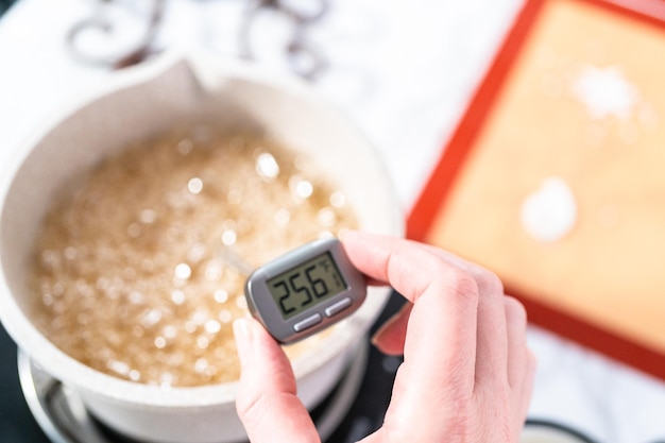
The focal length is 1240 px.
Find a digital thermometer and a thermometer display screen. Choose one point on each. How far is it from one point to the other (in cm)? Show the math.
Digital thermometer: pixel (305, 290), depth ≈ 44.8 cm
Thermometer display screen: pixel (306, 285), depth ≈ 44.9 cm
Gap in the image plane ≈ 0.2 cm
Depth gap = 44.9 − 44.8 = 0.1 cm
Straight-line distance = √(gap in the image plane² + depth gap²) = √(0.2² + 0.1²) = 0.2 cm
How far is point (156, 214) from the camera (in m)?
0.526
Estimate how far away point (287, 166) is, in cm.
54.2
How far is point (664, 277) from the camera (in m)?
0.589
